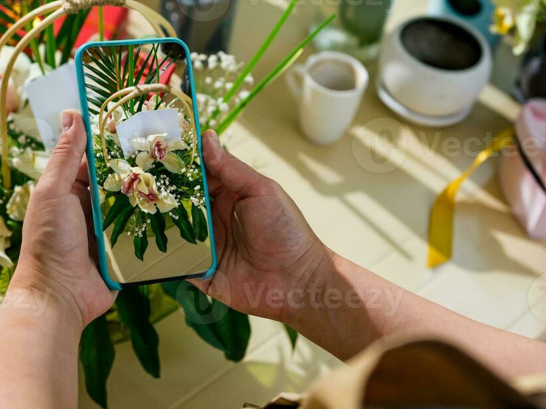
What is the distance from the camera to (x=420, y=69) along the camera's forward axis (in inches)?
37.1

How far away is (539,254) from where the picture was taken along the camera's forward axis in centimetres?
92

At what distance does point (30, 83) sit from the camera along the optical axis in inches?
24.4

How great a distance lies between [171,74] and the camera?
2.07 feet

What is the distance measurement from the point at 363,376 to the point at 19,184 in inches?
16.9

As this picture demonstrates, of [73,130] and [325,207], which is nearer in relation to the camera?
[73,130]

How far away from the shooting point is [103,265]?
2.00 feet

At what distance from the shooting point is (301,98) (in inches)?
36.5

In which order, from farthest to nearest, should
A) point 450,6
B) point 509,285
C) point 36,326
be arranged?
point 450,6 → point 509,285 → point 36,326

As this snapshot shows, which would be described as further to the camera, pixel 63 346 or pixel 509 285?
pixel 509 285

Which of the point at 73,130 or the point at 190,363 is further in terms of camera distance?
the point at 190,363

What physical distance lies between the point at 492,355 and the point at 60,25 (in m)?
0.58

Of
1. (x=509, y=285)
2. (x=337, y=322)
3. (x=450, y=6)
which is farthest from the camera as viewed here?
(x=450, y=6)

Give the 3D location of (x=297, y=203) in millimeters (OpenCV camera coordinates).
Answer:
(30, -2, 902)

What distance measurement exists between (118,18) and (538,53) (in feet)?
1.87

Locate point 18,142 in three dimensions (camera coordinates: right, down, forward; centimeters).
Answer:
(-24, -6, 68)

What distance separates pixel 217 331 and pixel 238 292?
0.06 meters

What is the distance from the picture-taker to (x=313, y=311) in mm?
669

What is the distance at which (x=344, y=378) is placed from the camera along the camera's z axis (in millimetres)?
363

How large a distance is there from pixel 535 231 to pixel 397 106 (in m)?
0.24

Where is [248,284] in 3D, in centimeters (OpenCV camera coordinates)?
(-2, 7, 69)

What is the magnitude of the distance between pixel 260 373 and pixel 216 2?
1.47 ft

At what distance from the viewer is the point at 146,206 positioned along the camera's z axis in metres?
0.60
